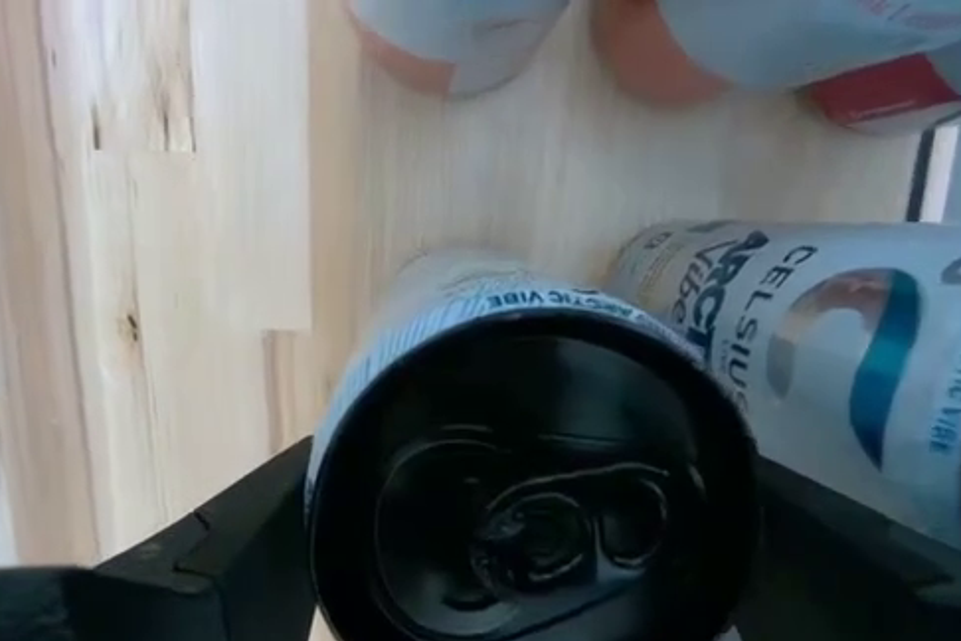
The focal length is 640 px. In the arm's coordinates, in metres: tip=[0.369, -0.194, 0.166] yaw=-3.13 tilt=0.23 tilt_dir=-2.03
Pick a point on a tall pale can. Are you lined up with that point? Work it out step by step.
Tall pale can: at (530, 509)
Spot straight below the gripper: (527, 469)
Offset right in the image ~ -0.005 m
Offset up in the image ~ 0.003 m
Image right, in the arm's axes = (cos(yaw), sin(yaw)) = (cos(-3.13), sin(-3.13)) = (-1.000, -0.012)
Image up, in the arm's axes = (-sin(yaw), cos(yaw)) = (0.012, -1.000)
Move = offset right * image right + offset up * image up = -0.005 * (-1.000, -0.012) + 0.003 * (0.012, -1.000) = (0.005, -0.003) m
New position = tip + move = (0.369, -0.194) + (0.005, -0.003) = (0.374, -0.197) m
Length of the move = sqrt(0.005**2 + (-0.003)**2) = 0.006 m
Lined up (within 0.02 m)? 0.006 < 0.02, so yes
